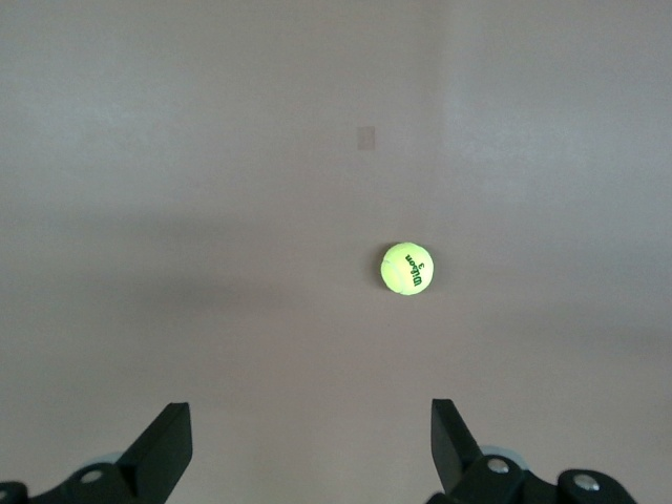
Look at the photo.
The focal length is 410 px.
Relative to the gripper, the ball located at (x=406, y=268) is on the right.
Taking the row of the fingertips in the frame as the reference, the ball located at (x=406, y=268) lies above it.
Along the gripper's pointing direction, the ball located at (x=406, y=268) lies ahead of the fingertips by 0.346 m.
